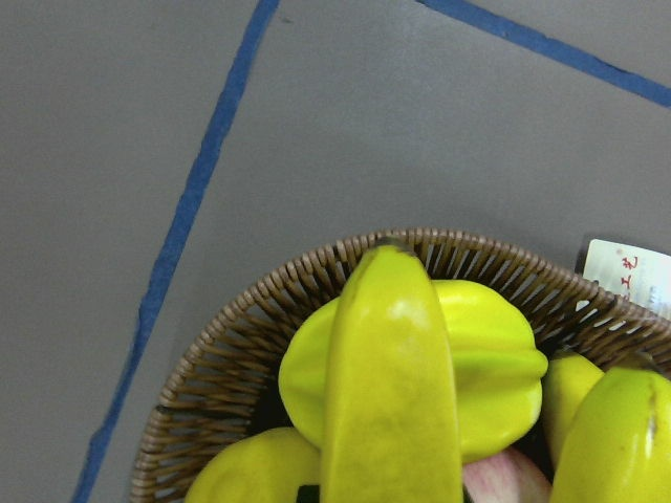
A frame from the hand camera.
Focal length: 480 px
Looking at this photo, what's the depth of pixel [303, 390]?
Options: 8.9cm | 12.6cm | 6.3cm | 17.8cm
17.8cm
Looking at this photo, what's the depth of pixel [9, 44]?
Options: 22.6cm | 10.8cm
22.6cm
Looking at this photo, what's the depth of pixel [261, 85]?
Options: 38.8cm | 23.4cm
23.4cm
Looking at this photo, what's the depth of pixel [171, 22]?
Options: 10.9cm | 23.1cm
23.1cm
Looking at this photo, what's the depth of pixel [600, 215]?
Options: 38.5cm | 24.7cm | 10.2cm | 15.9cm
24.7cm
Looking at this photo, what's the depth of pixel [354, 158]?
Options: 23.8cm | 36.2cm
23.8cm
